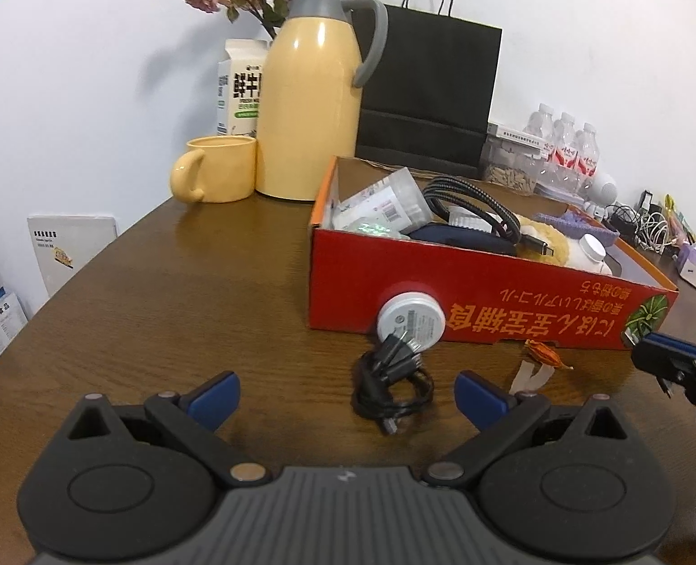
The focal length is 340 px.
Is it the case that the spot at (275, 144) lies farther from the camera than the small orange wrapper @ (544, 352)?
yes
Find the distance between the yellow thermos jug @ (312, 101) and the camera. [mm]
365 millimetres
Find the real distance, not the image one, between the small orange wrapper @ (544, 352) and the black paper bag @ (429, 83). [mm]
462 millimetres
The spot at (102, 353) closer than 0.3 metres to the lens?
yes
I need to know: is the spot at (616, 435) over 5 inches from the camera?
no
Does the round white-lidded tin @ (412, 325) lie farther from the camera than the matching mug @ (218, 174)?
no
